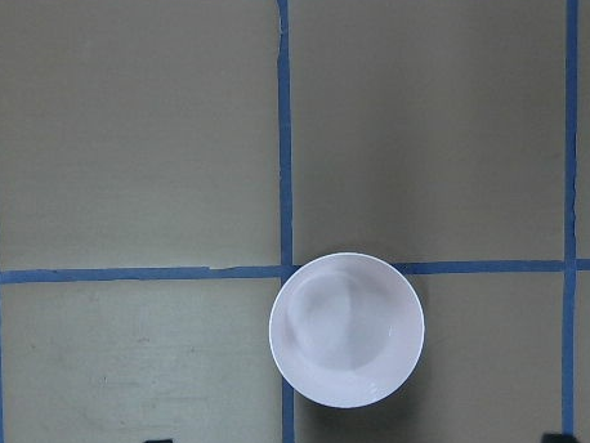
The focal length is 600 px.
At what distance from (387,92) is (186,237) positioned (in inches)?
8.07

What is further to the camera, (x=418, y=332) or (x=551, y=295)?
(x=551, y=295)

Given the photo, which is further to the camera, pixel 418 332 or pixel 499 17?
pixel 499 17

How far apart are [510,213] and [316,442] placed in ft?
0.829

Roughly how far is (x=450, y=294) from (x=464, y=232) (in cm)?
5.3

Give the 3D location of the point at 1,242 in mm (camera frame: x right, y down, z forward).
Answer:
(-238, 17, 490)

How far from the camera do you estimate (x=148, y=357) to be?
494 mm

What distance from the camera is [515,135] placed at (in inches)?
19.62

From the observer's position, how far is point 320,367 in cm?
49.0

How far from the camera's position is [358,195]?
1.628 ft

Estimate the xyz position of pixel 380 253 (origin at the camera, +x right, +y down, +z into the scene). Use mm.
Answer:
(72, 26, 497)

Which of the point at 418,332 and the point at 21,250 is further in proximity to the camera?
the point at 21,250

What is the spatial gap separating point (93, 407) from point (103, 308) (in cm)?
8.3

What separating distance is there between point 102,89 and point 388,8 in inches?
9.56

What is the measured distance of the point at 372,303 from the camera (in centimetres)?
49.1

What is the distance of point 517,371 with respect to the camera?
50.0 cm

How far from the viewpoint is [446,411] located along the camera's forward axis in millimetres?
499

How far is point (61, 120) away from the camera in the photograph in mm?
490

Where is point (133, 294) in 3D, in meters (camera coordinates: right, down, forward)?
(-0.133, 0.060, 0.493)

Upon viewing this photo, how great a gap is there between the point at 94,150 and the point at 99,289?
114 mm

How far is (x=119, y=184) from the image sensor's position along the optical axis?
1.613 ft
